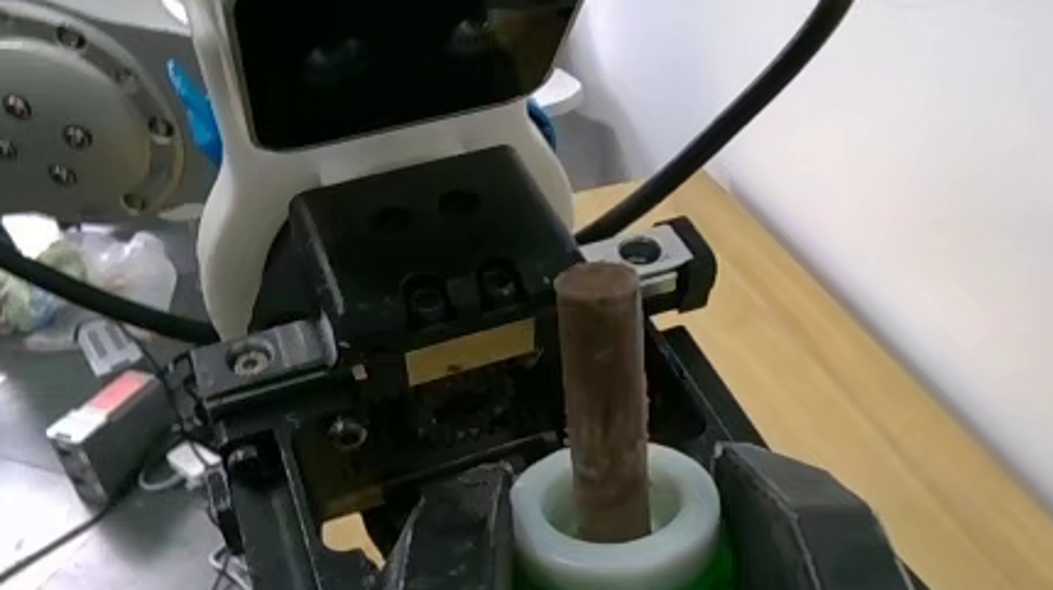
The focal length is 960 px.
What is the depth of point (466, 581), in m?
0.074
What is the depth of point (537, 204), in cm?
14.4
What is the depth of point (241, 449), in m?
0.131
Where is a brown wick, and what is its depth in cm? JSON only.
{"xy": [603, 392], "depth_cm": 8.9}
